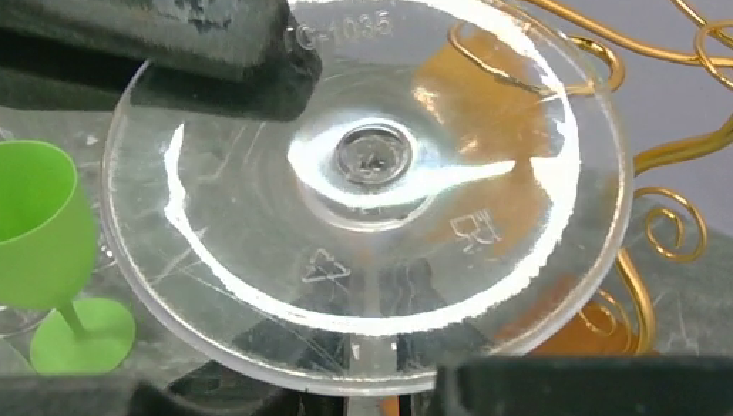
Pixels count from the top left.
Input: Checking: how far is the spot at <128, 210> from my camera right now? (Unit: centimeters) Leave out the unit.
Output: 8.2
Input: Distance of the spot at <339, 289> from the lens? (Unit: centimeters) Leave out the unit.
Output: 7.8
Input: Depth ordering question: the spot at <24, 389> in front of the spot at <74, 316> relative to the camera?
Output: Yes
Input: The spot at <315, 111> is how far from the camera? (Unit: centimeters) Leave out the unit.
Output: 9.3
